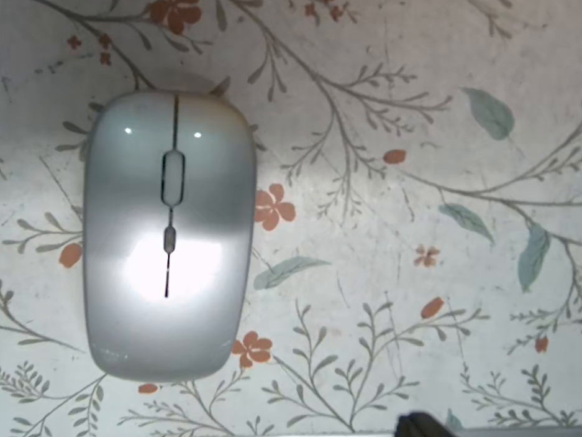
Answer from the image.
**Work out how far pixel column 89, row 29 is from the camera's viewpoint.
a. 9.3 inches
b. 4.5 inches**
b

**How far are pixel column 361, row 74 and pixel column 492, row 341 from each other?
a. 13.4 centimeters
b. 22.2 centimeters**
a

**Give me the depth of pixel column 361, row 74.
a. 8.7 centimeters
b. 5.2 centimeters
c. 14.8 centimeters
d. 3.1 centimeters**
c

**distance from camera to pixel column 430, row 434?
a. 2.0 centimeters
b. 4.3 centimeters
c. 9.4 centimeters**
c

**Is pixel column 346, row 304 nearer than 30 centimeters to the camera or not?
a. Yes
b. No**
a

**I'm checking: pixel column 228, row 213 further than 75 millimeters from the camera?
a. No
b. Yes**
b

